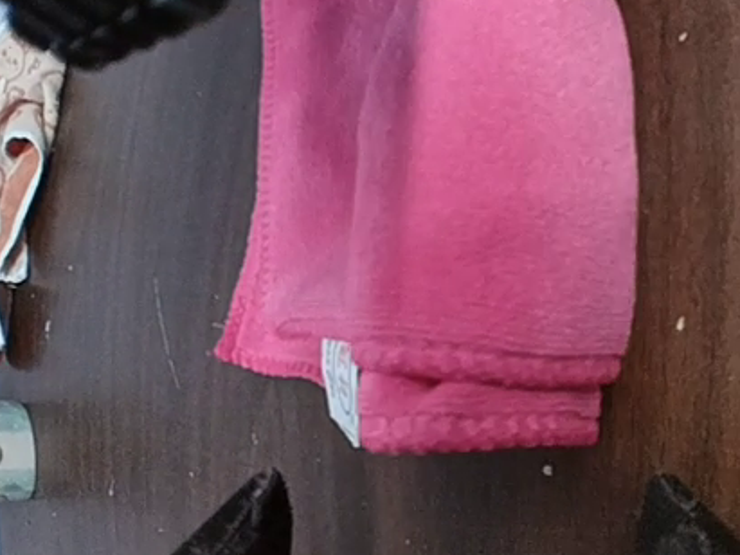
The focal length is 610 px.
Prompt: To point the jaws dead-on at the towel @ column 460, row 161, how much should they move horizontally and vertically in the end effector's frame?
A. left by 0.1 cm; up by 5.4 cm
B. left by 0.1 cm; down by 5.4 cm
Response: A. left by 0.1 cm; up by 5.4 cm

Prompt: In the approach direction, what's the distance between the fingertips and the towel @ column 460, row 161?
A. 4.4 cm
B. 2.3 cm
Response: B. 2.3 cm

